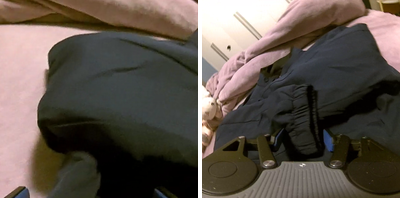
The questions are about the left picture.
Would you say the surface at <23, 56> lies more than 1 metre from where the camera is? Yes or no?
no
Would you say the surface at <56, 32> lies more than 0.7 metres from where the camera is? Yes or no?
no
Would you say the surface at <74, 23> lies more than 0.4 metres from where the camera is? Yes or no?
yes
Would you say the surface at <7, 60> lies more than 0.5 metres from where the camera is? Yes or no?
no
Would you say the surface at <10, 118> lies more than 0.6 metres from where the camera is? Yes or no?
no
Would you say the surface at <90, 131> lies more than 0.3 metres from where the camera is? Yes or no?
no
